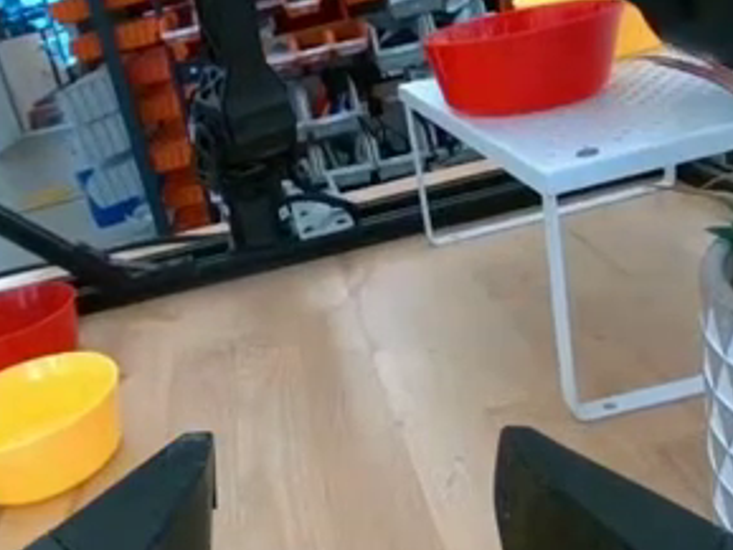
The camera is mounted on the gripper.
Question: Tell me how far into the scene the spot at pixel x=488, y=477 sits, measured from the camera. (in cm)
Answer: Approximately 40.5 centimetres.

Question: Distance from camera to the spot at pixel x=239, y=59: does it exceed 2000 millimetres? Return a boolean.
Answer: False

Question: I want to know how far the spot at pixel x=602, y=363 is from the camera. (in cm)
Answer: Approximately 48.6 centimetres.

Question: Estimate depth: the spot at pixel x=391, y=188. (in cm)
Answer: Approximately 81.0 centimetres.

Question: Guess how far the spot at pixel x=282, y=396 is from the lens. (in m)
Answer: Approximately 0.520 metres.

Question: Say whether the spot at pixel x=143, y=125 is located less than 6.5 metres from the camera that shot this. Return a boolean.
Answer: True

